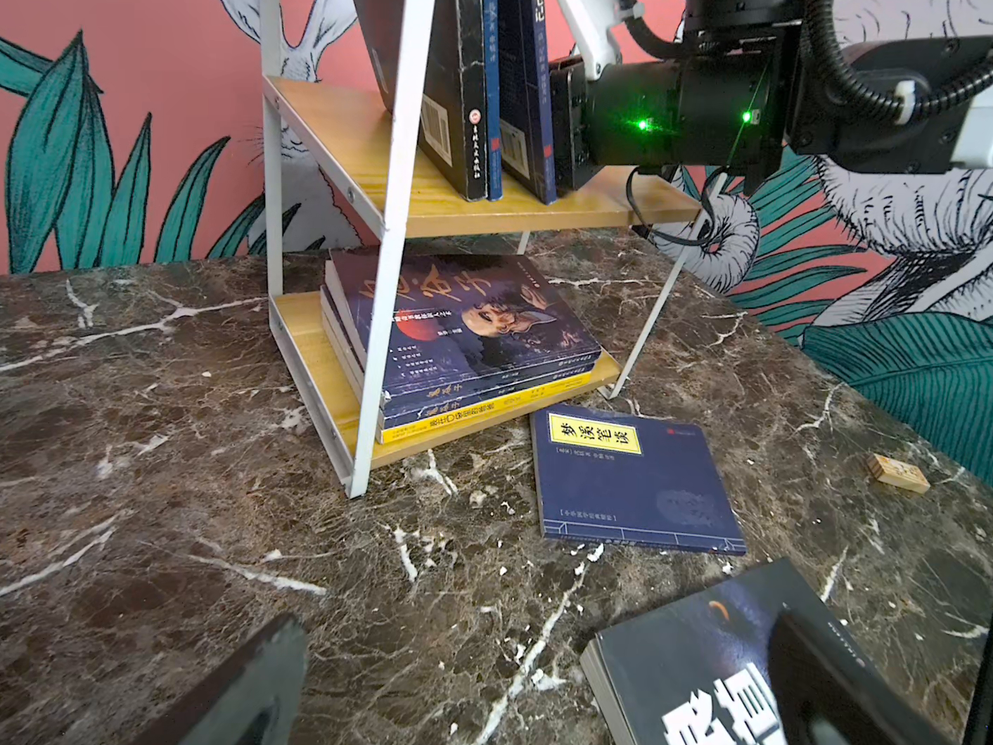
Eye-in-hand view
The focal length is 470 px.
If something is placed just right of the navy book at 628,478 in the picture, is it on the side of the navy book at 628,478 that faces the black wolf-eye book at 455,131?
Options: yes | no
no
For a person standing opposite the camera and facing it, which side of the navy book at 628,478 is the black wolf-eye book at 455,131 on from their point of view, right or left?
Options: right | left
right
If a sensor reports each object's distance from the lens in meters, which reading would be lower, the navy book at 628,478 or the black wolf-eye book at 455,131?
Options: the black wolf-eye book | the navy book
the black wolf-eye book
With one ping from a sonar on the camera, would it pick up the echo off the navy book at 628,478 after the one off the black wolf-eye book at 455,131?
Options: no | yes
yes
